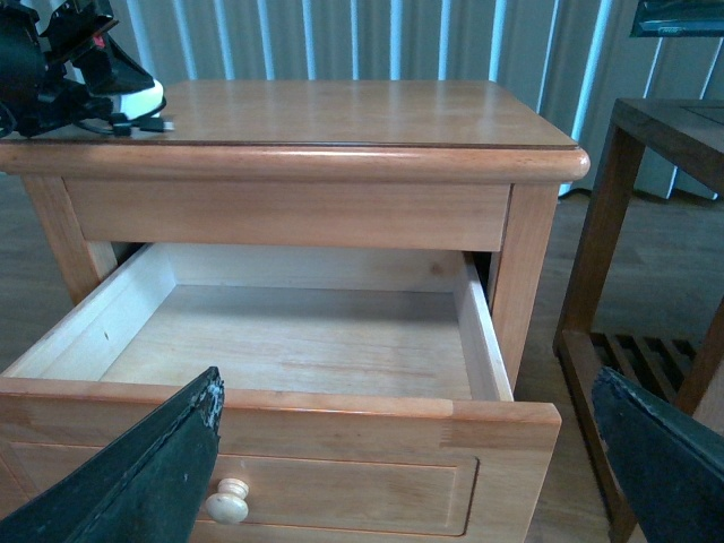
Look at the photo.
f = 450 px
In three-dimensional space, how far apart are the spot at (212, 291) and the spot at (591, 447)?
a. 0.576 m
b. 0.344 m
a
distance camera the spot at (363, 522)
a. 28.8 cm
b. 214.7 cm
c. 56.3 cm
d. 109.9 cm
a
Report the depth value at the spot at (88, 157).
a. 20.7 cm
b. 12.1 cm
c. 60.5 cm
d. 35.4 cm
d
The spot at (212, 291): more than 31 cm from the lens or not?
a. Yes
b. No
a
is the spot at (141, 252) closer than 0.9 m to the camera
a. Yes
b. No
a
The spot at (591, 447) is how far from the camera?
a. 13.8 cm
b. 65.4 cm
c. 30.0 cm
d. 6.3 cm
b
